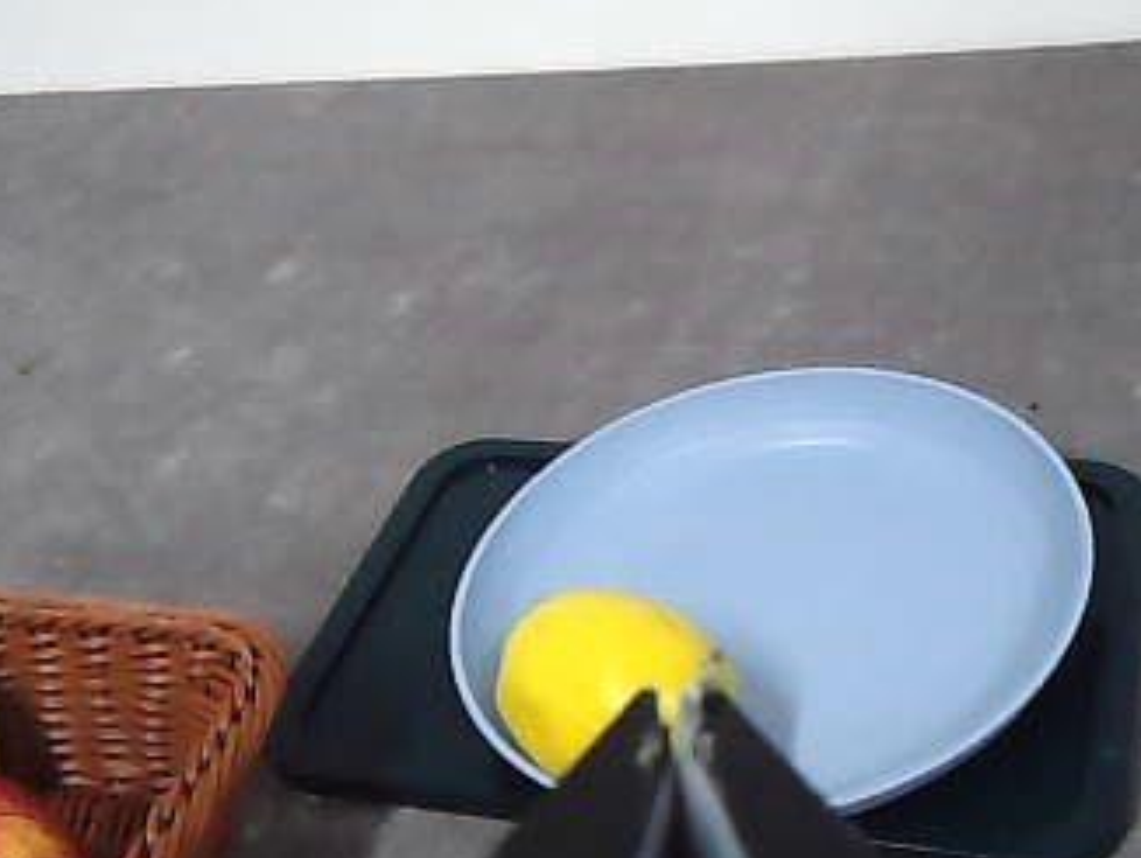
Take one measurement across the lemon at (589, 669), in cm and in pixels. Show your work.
Actual size ≈ 5.8 cm
Edge pixels: (500, 713), (689, 622)
Size in the image = sqrt((689 - 500)^2 + (713 - 622)^2) = 210 px
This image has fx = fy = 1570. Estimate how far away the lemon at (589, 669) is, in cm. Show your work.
Depth = focal length * actual size / size in the image = 1570 * 5.8 / 210 = 43.4 cm
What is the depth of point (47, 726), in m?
0.49
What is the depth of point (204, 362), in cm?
69.5
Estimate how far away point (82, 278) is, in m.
0.78
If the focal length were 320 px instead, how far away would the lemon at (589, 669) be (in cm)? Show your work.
Depth = focal length * actual size / size in the image = 320 * 5.8 / 210 = 8.8 cm
